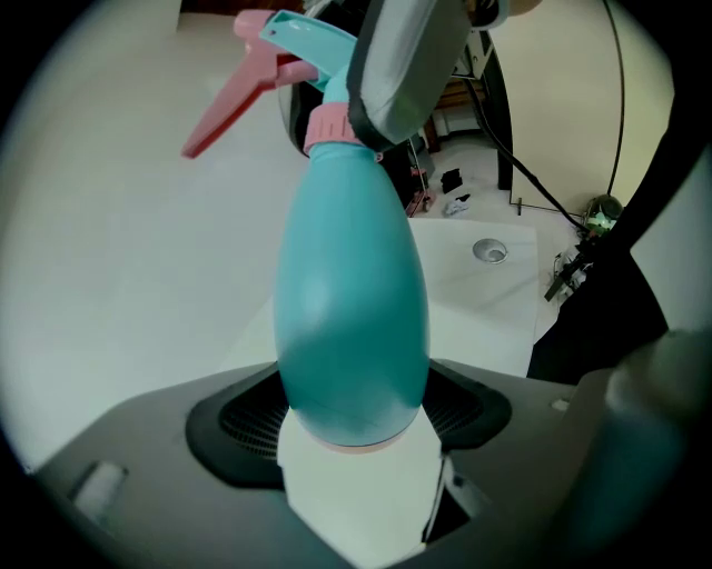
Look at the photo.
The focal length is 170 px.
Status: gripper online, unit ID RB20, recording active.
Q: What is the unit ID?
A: The unit ID is RB20.
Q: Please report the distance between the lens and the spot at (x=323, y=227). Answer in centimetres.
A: 4.5
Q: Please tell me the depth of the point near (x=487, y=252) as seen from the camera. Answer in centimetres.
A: 27.7
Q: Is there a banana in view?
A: No, there is no banana in view.
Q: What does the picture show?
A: A gripper's wide-angle view of a teal spray bottle with a pink trigger, held above a white surface.
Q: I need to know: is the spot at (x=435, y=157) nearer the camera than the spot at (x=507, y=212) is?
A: no
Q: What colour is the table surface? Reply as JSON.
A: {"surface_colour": "white"}
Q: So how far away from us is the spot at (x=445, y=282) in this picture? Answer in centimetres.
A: 29.0
